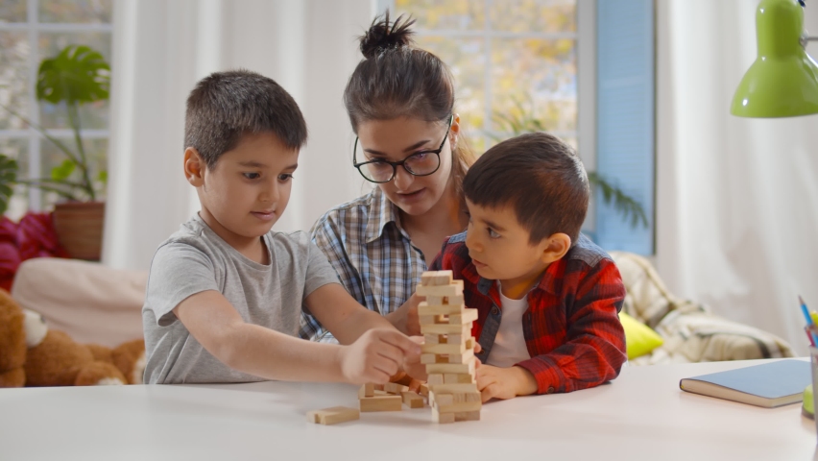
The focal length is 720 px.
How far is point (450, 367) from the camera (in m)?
1.025
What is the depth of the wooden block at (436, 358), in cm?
103.1
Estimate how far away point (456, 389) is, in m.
1.025
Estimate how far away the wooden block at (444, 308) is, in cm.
100.9
